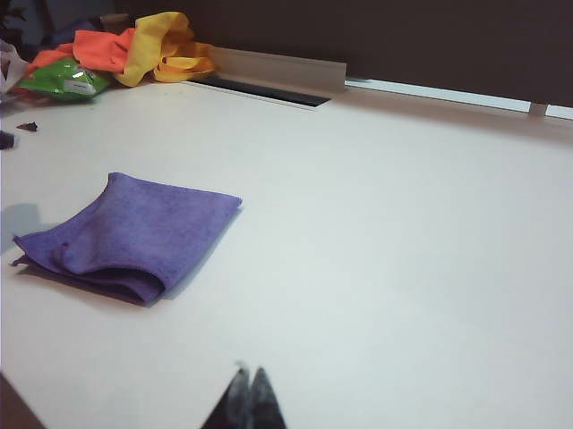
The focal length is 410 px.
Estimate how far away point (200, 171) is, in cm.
52.2
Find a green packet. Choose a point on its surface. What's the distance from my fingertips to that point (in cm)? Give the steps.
Where the fingertips would meet: pixel (253, 371), depth ~ 9.6 cm
Green packet: pixel (64, 80), depth ~ 77.4 cm
Ahead = object depth - fingertip depth = 77.4 - 9.6 = 67.8 cm
Right of the fingertips ~ -42.0 cm
Down from the fingertips ~ -28.8 cm
Straight-line distance = sqrt(ahead**2 + right**2 + down**2) = sqrt(67.8**2 + (-42.0)**2 + (-28.8)**2) = 84.8 cm
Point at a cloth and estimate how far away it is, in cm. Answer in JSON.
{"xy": [146, 231], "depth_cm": 36.2}
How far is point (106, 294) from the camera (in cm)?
33.4
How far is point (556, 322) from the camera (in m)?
0.292
